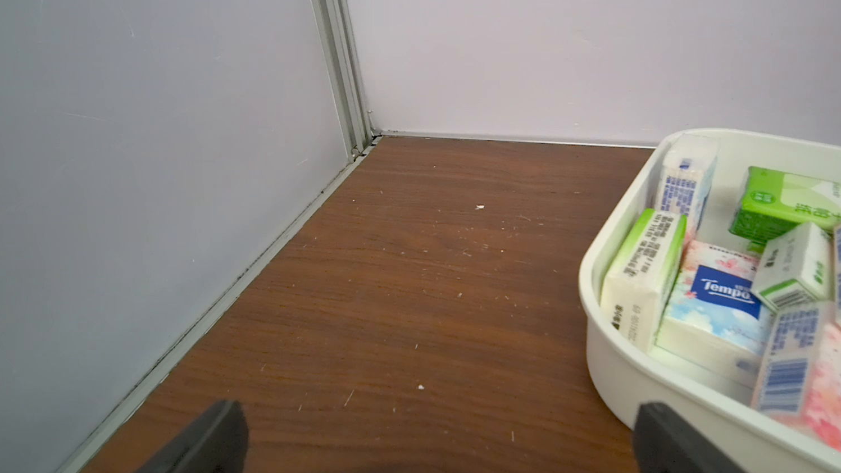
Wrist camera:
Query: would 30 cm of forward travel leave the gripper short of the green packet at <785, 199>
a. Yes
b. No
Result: b
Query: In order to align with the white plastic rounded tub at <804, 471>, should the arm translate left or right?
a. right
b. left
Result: a
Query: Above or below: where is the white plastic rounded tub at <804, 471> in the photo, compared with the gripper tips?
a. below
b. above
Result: a
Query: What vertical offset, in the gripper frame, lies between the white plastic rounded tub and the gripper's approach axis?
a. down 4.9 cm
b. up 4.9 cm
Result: a
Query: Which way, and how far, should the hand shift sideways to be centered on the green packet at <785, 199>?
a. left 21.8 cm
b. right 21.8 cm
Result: b
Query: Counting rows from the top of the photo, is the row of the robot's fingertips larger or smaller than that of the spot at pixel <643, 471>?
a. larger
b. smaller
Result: b
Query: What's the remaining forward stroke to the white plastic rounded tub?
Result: 1.3 cm
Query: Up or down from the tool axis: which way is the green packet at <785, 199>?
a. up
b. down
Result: b
